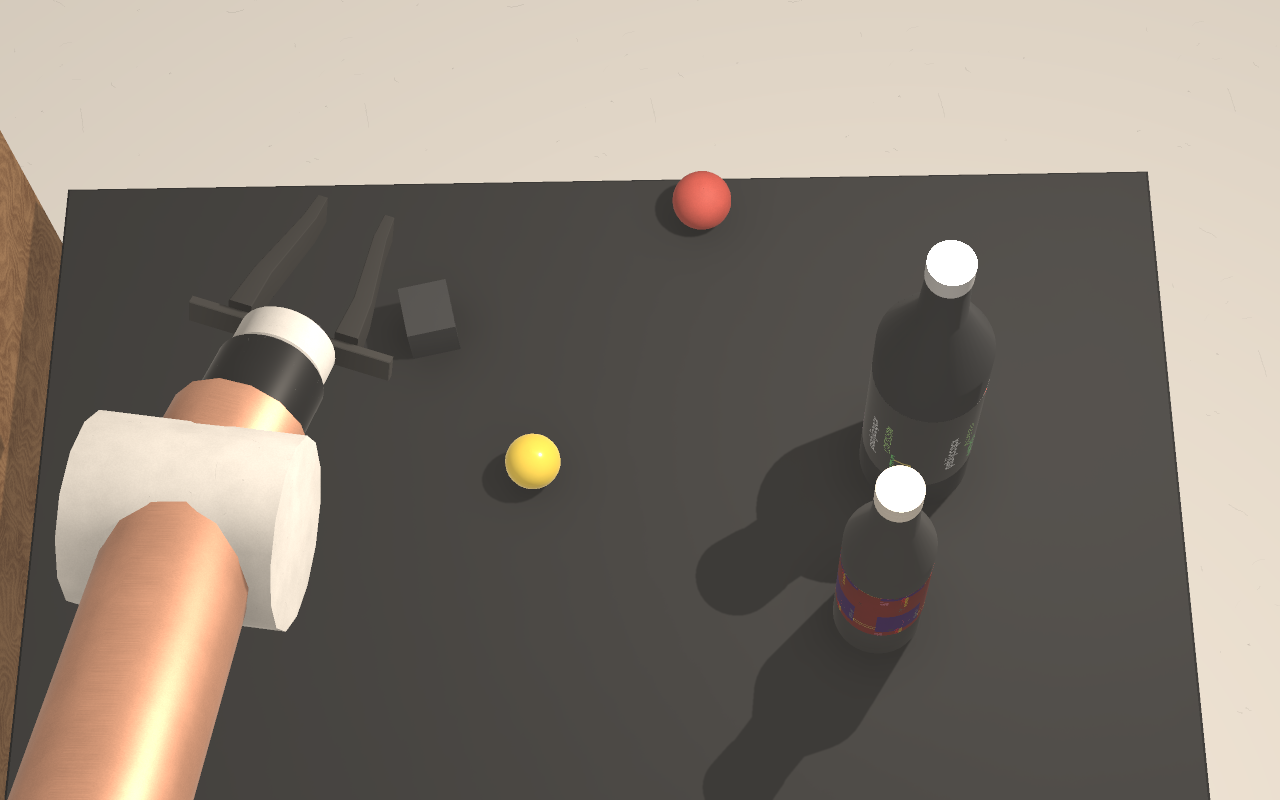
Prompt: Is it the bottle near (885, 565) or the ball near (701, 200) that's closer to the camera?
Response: The bottle.

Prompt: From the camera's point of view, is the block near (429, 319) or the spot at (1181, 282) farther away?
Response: The spot at (1181, 282).

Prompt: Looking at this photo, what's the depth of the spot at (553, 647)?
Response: 5 feet.

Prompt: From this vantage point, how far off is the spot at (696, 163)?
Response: 9 feet.

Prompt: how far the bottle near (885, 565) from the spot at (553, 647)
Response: 1 foot.

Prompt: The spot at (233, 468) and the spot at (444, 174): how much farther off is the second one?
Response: 5 feet.

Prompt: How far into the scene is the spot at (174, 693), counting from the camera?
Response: 4 feet.

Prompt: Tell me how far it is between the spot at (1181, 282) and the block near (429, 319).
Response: 4 feet.

